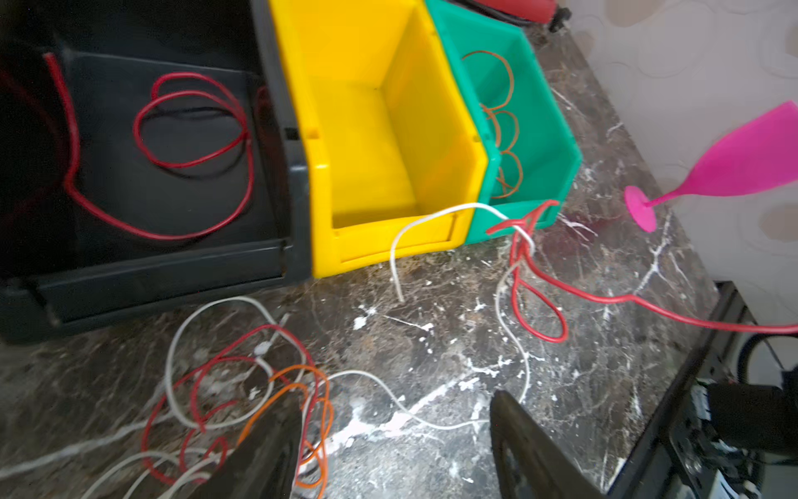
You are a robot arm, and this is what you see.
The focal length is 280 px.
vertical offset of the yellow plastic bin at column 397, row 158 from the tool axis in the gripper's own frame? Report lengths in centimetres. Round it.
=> 4 cm up
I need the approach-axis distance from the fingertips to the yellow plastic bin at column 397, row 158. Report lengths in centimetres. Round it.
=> 20 cm
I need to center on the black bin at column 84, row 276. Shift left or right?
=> left
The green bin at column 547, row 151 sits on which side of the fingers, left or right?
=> right
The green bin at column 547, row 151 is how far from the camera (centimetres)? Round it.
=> 26 cm
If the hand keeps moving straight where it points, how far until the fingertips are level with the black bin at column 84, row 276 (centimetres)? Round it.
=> 3 cm
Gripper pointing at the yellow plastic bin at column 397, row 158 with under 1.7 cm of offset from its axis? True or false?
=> false
